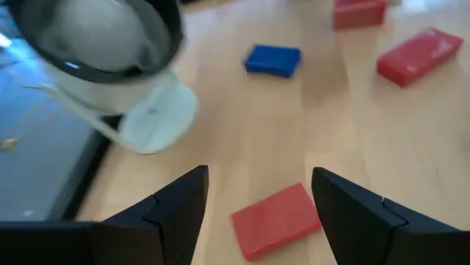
- So how far is the blue block at (274, 59) from the red block at (276, 220) (centimeters)?
- 18 cm
- closer to camera: the blue block at (274, 59) or the red block at (276, 220)?
- the red block
- longest dimension the blue block at (274, 59)
(in centimeters)
- 6 cm
